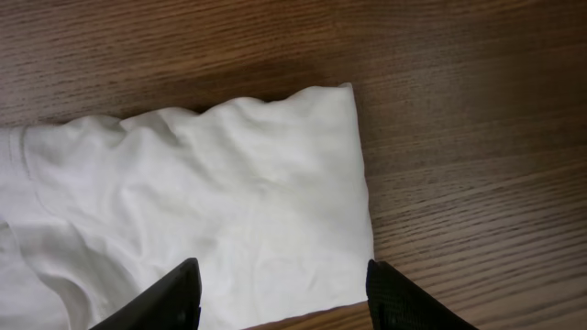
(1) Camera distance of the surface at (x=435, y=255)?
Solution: 9.2 inches
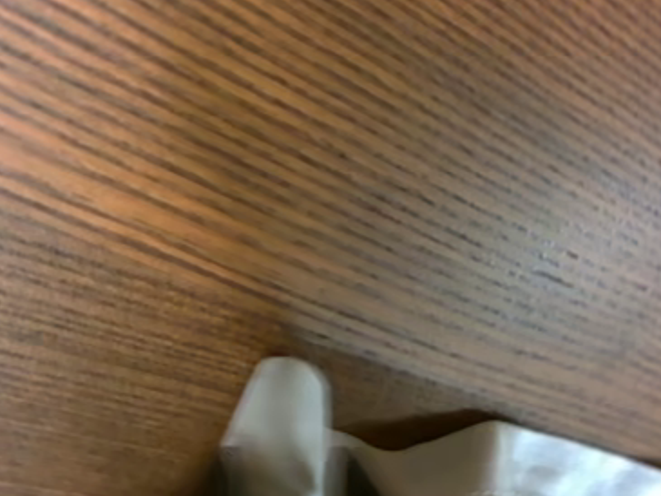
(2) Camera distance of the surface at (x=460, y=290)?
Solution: 4.9 inches
